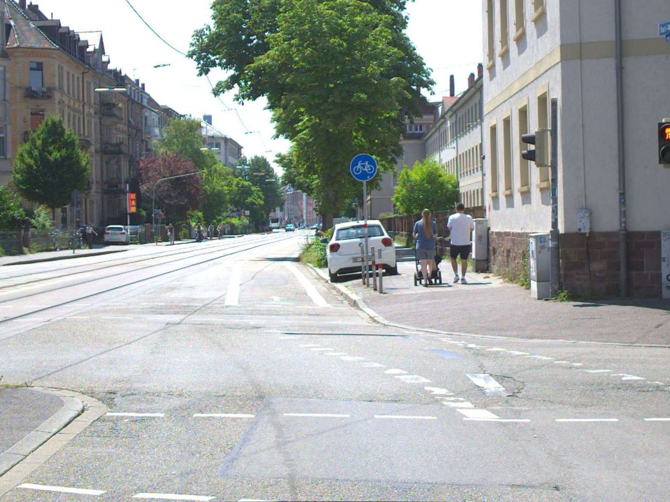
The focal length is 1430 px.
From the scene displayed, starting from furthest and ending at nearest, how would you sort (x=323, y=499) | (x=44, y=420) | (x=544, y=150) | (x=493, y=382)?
(x=544, y=150)
(x=493, y=382)
(x=44, y=420)
(x=323, y=499)

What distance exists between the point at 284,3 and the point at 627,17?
124 feet

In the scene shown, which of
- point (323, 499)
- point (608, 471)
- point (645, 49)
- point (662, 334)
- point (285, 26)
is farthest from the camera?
point (285, 26)

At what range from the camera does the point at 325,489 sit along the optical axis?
8.31 meters

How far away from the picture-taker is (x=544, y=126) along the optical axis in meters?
26.8

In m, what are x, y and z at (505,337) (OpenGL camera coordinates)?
(2.34, -1.18, -19.67)

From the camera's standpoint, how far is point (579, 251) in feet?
76.2

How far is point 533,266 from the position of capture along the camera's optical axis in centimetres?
2819

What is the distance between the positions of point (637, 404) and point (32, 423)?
5026mm

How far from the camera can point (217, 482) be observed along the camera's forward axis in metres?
8.51

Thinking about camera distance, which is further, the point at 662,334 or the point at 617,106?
the point at 617,106

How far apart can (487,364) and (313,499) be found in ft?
24.3

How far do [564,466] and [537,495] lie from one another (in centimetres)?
91

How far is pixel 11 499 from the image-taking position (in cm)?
791

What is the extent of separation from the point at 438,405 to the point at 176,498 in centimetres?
443

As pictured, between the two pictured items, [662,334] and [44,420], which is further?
[662,334]

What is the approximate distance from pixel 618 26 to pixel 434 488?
15.8 meters

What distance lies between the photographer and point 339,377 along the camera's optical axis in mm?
13969

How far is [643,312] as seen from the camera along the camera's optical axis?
21.2 m

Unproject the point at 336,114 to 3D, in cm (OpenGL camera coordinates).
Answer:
(5, 491, -5192)

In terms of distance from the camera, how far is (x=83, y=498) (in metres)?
7.96

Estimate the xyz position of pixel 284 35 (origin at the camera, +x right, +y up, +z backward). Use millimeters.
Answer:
(-1850, 7878, -52761)
